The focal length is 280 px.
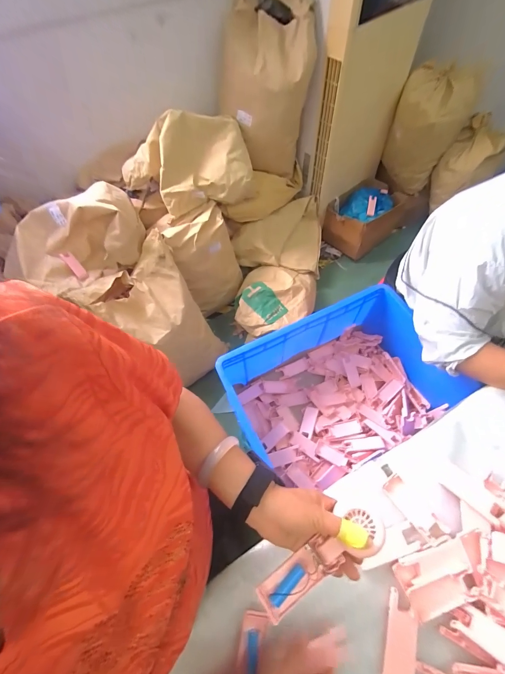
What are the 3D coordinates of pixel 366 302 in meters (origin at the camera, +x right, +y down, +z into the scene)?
(0.336, -0.101, 0.843)

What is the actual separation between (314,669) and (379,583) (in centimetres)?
14.3

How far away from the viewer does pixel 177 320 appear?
1.09 meters

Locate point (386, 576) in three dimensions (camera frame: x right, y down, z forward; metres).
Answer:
(0.207, 0.369, 0.431)

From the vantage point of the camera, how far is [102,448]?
0.21m

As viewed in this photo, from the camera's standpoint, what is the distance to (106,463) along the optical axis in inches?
8.22

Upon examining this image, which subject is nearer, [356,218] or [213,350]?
[213,350]

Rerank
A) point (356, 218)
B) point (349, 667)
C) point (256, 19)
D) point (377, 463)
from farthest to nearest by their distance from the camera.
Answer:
1. point (356, 218)
2. point (256, 19)
3. point (377, 463)
4. point (349, 667)

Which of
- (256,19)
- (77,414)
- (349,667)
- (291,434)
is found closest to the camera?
(77,414)

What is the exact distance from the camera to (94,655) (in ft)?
0.66

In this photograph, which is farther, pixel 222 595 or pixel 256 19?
pixel 256 19

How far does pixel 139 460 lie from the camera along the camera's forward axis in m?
0.23

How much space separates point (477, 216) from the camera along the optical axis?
58.0cm

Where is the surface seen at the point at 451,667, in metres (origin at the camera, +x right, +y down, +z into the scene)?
(0.267, 0.443, 0.374)

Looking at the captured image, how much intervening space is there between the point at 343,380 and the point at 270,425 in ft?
0.88

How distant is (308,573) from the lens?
0.33 metres

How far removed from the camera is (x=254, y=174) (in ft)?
4.40

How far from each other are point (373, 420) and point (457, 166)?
1512 millimetres

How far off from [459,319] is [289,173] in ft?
3.92

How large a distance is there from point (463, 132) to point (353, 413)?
5.340 ft

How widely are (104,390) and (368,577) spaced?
1.602 ft

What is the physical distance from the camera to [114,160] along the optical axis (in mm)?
1167

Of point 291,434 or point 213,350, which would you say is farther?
point 213,350
